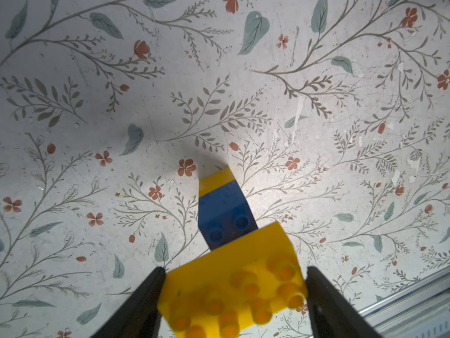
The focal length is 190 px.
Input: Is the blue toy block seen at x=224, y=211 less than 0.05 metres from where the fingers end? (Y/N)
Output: Y
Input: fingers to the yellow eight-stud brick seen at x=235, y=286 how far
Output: 0.014 metres
